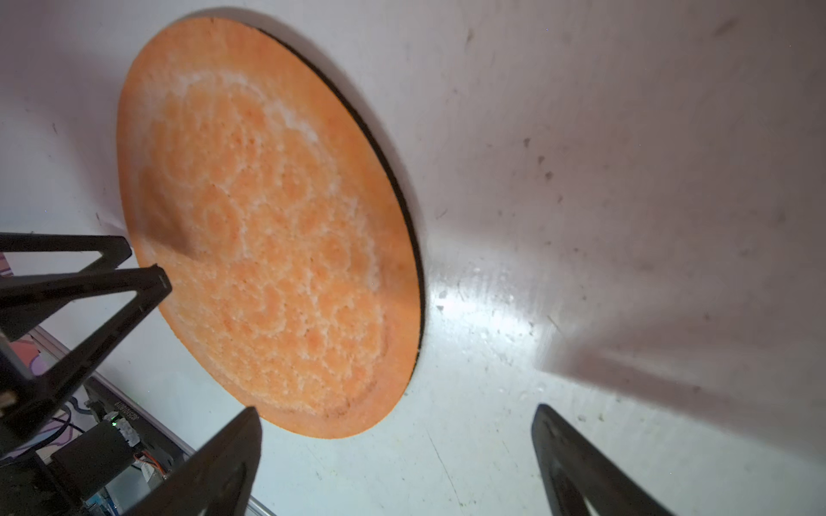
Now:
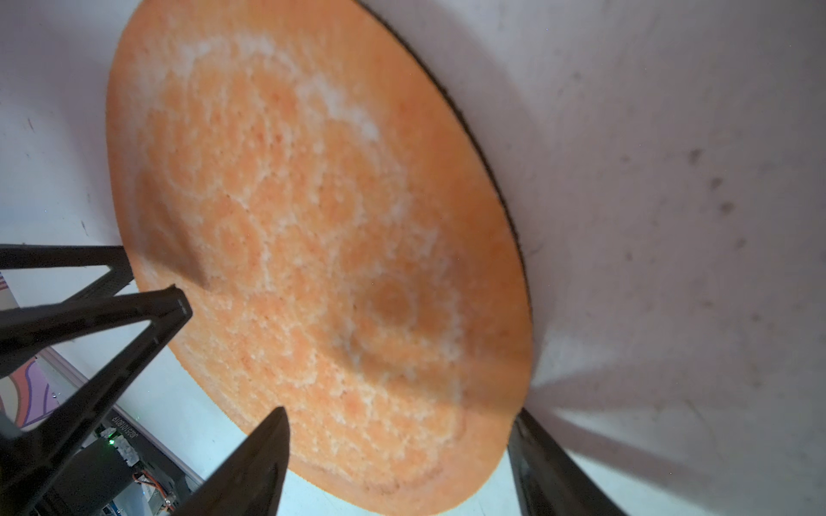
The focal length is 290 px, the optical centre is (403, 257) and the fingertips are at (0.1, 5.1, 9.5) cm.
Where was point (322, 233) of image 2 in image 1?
[286, 207]
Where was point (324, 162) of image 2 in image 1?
[284, 157]
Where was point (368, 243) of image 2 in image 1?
[317, 211]
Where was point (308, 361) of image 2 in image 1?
[278, 311]
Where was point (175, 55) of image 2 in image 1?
[173, 81]
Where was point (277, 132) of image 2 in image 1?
[251, 137]
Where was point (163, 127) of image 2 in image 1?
[163, 134]
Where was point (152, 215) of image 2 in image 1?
[152, 204]
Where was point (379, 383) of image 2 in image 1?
[332, 315]
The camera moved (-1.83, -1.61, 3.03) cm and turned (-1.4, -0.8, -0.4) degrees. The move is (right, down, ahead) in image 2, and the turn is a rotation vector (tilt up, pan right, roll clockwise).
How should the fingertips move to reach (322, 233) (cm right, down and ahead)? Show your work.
Same point in image 1: (286, 207)
Lens distortion: small
Corrected for the turn = (286, 207) rotated by (1.4, 0.8, 0.4) degrees = (291, 199)
Shift in y = 199 - 233 = -34 px
Pixels from centre = 199 - 257 = -58 px
Depth = (focal length · move down - pixels from centre · move ahead) / shift = (290 · (-1.61) - (-58) · 3.03) / (-34) = (-466.9 - (-175.74)) / (-34) = -291.16 / (-34) = 8.6 cm
Right of the camera = (x - centre x) · depth / focal length = (322 - 403) · 8.6 / 290 = -2.4 cm
Down from the camera = (y - centre y) · depth / focal length = (233 - 257) · 8.6 / 290 = -0.7 cm
From the fingertips = (right, down, depth) - fingertips = (-2.4, -0.7, 8.6) - (0.1, 5.1, 9.5) = (-2.5, -5.8, -0.9) cm
Between the fingers? no
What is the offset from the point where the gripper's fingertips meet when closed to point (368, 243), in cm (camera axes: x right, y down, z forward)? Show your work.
Same point in image 1: (317, 211)
Lens distortion: small, but non-square pixels can throw off triangulation
Estimated depth ≈ 8.5 cm
Right of the camera = (x - centre x) · depth / focal length = (368 - 403) · 8.5 / 290 = -1.0 cm
Down from the camera = (y - centre y) · depth / focal length = (243 - 257) · 8.5 / 290 = -0.4 cm
From the fingertips = (right, down, depth) - fingertips = (-1.0, -0.4, 8.5) - (0.1, 5.1, 9.5) = (-1.1, -5.5, -1.0) cm
Between the fingers? no
